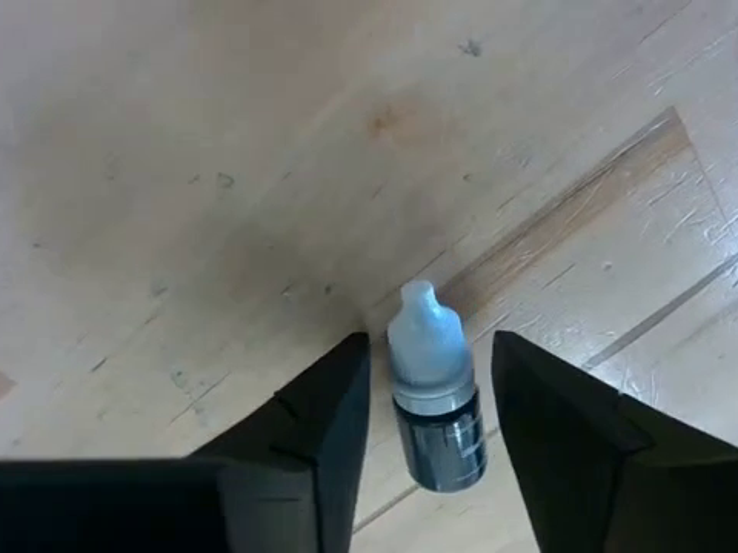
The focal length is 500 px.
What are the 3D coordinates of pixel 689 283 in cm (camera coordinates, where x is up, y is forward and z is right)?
(-0.2, 11.6, 7.7)

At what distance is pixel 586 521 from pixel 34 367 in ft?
0.341

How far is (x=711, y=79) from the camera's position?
0.094 meters

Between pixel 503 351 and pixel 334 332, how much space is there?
36 mm

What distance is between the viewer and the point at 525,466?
0.087 meters

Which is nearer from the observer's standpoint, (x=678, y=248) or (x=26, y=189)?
(x=26, y=189)

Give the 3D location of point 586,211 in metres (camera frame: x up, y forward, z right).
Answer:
(0.014, 0.103, 0.046)

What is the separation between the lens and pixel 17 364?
10.2cm

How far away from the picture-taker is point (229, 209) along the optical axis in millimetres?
93

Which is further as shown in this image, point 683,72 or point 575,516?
point 683,72

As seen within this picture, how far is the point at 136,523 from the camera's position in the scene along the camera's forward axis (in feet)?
0.124

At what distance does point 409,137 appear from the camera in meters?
0.092

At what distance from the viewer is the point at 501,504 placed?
142 mm

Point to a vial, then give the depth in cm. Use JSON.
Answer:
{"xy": [435, 390], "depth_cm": 9.9}

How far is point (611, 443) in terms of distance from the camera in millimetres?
60

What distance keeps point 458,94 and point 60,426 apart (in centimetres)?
10.7

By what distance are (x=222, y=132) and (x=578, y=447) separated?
0.075 meters

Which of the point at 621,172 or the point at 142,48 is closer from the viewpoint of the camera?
the point at 142,48
